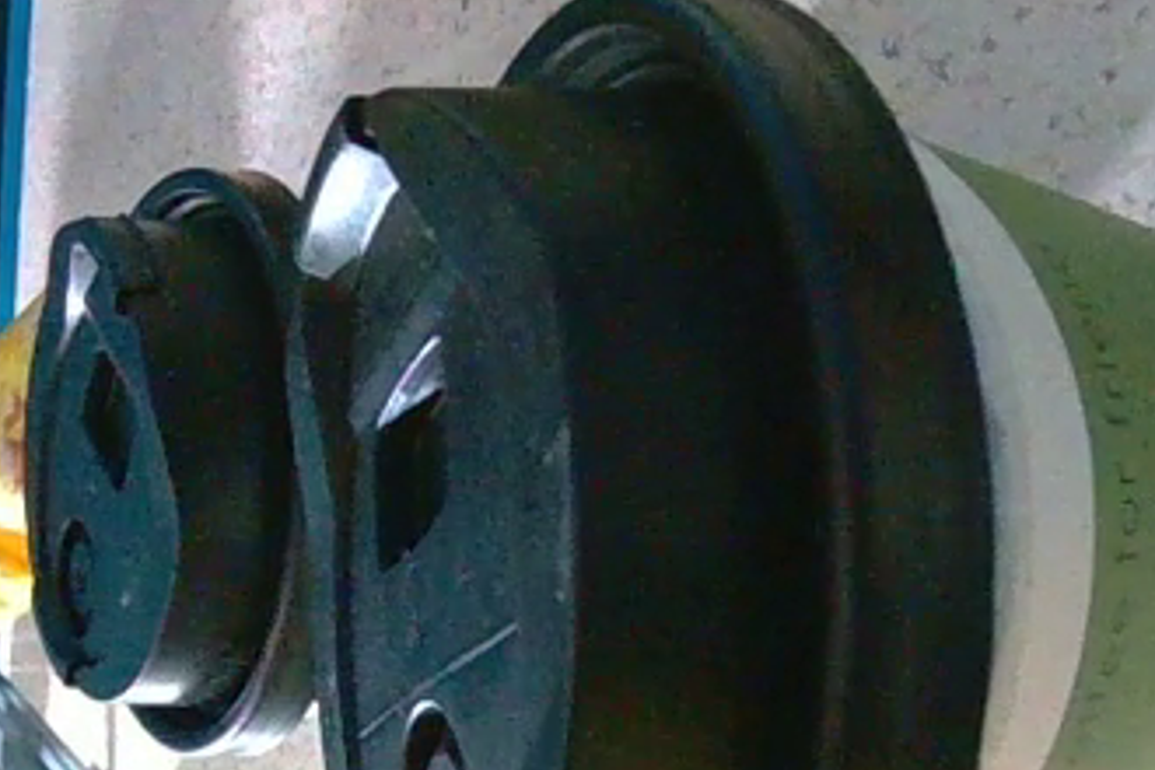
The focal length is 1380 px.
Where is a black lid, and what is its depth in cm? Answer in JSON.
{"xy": [162, 484], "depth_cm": 17.7}
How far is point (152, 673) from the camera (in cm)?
18.5
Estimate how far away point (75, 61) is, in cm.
59.6
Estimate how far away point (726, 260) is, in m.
0.082
